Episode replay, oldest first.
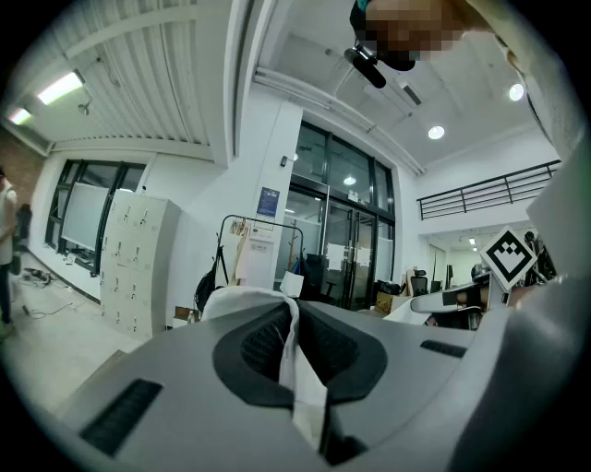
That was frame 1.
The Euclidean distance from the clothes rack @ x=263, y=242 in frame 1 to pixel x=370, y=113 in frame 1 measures 4.29 meters.
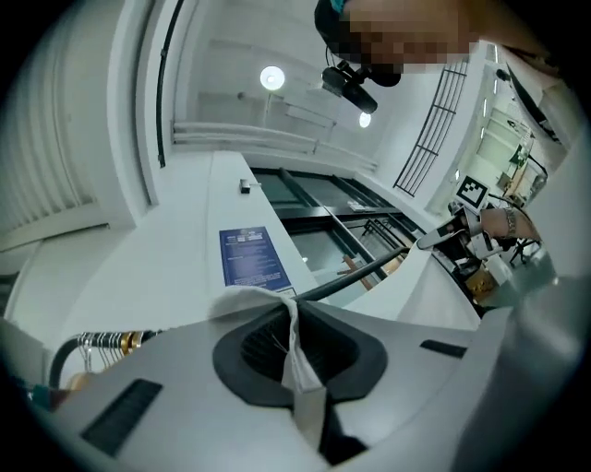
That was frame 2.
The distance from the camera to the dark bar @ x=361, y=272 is 0.30 meters.
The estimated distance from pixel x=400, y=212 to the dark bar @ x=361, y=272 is 3.92 meters.
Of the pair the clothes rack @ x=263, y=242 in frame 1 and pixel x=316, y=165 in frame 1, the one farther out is pixel x=316, y=165 in frame 1.
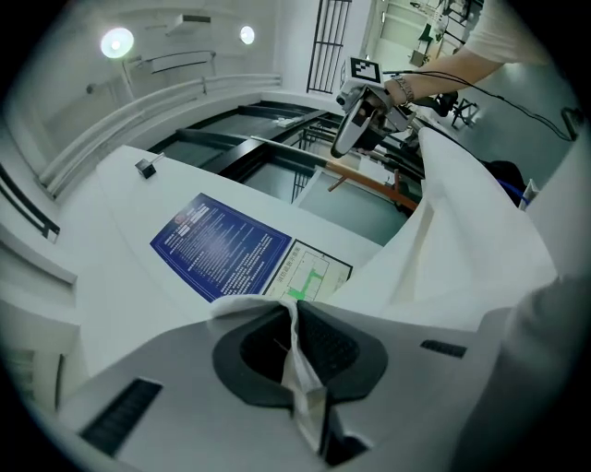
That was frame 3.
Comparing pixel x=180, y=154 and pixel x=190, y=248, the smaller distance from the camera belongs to pixel x=190, y=248.
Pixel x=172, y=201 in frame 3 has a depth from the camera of 0.50 meters.
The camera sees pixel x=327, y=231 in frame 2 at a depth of 1.87 meters.
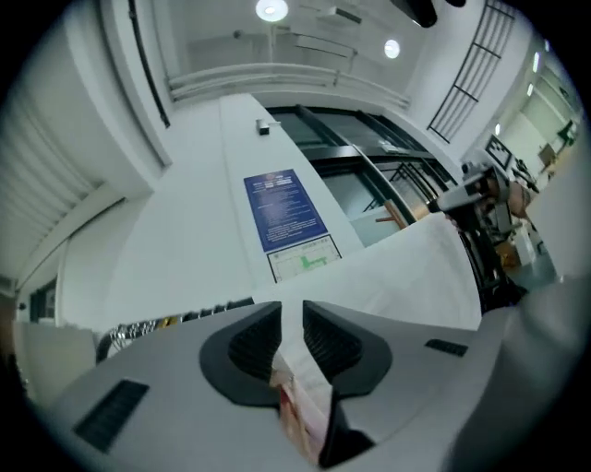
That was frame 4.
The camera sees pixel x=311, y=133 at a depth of 2.00 meters.
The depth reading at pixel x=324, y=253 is 0.59 meters.
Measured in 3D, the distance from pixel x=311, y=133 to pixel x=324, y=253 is 2.23 meters.
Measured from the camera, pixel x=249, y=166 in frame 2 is 2.78 meters away.
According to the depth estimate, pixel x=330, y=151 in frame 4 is 1.40 meters from the camera.
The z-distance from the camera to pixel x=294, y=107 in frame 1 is 2.61 meters.
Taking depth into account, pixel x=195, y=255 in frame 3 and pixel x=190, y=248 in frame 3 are 0.04 meters apart.
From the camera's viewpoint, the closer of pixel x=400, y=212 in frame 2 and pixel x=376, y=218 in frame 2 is pixel x=376, y=218 in frame 2.
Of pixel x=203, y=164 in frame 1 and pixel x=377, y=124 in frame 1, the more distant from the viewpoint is pixel x=377, y=124 in frame 1.
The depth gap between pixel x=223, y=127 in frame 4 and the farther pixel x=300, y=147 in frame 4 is 0.70 meters.
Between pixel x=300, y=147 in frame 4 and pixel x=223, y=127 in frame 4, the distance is 1.04 meters.
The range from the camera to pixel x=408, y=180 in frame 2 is 3.86 meters.
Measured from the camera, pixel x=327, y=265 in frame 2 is 1.40 meters away.
